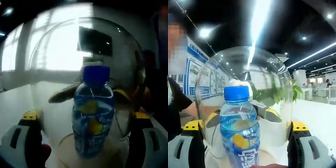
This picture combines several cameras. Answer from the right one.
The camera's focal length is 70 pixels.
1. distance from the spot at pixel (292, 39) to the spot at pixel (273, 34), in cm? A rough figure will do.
The real-world distance between the spot at pixel (292, 39) and the spot at pixel (273, 34) is approximately 81 centimetres.
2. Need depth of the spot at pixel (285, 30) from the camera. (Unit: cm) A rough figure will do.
The estimated depth of the spot at pixel (285, 30) from the camera is 186 centimetres.
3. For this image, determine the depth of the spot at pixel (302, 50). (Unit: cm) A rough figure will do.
Along the camera's viewing axis, the spot at pixel (302, 50) is 278 centimetres out.
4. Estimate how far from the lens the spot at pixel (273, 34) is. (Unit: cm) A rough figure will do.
In this image, the depth of the spot at pixel (273, 34) is roughly 215 centimetres.
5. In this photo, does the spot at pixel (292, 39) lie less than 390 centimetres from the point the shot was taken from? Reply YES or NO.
YES
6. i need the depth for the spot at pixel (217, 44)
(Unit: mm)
In camera coordinates, the spot at pixel (217, 44) has a depth of 2520 millimetres.
